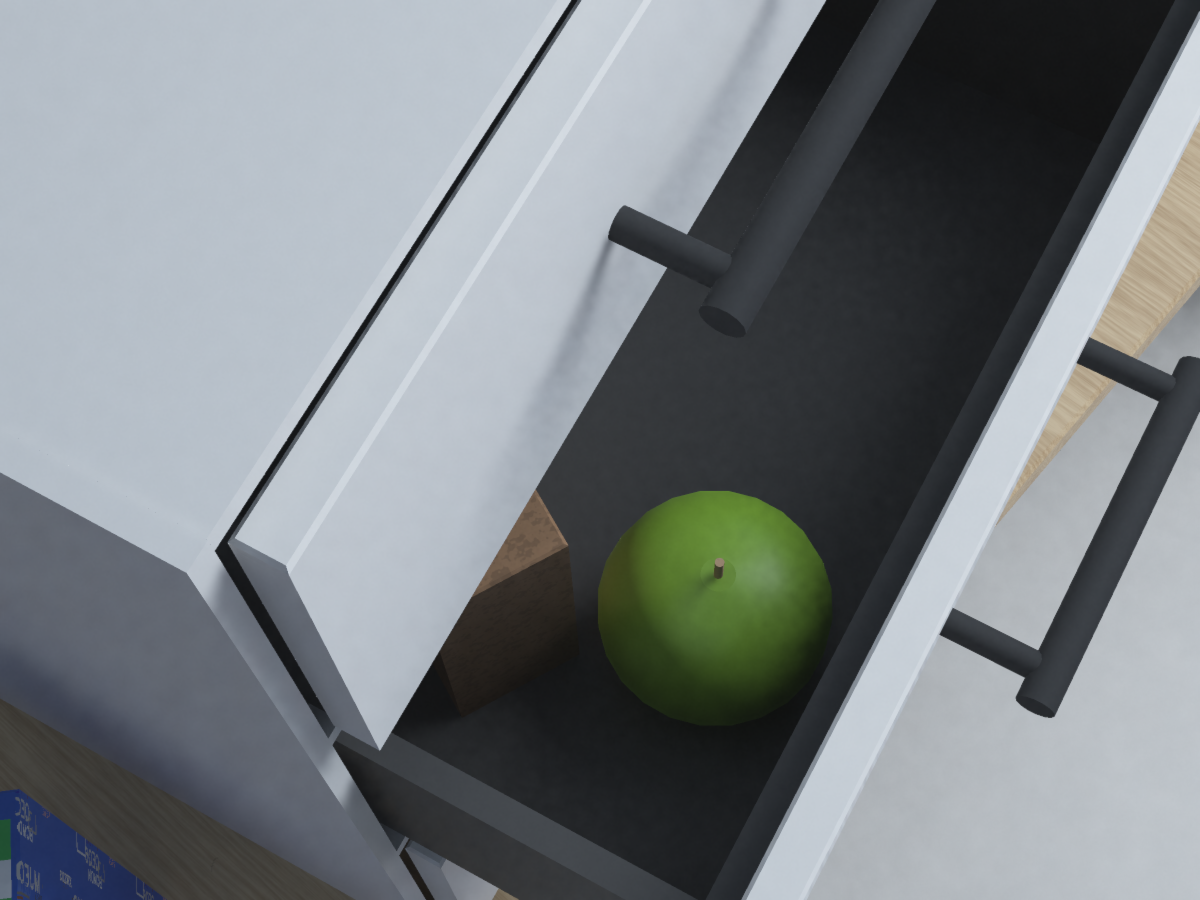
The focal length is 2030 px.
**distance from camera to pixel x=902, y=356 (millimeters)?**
628 mm

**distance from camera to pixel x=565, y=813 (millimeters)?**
578 mm

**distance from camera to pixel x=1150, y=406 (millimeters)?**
1673 mm

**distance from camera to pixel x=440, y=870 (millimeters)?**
590 mm

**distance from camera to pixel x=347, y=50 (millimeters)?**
358 mm

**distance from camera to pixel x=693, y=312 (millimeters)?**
635 mm

